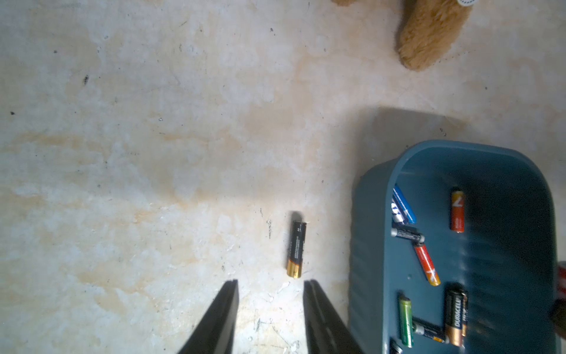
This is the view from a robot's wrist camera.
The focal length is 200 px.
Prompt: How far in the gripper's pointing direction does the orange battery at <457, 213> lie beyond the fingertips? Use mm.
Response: 119mm

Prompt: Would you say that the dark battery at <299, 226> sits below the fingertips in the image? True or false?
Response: False

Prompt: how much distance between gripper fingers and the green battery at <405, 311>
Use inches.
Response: 7.4in

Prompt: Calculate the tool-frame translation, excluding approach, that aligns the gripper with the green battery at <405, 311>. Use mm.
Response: Right 134mm; down 118mm

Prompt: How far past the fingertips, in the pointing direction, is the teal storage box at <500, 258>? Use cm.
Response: 8.3cm

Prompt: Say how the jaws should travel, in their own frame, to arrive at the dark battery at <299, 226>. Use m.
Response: Right 0.023m; down 0.036m; forward 0.086m

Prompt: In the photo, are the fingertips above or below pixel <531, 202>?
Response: Below

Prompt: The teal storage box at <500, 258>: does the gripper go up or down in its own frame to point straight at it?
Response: Down

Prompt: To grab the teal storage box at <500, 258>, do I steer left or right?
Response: Right

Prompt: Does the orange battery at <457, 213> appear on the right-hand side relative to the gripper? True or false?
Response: True

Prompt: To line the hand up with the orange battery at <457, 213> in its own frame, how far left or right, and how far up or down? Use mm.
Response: Right 204mm; down 45mm

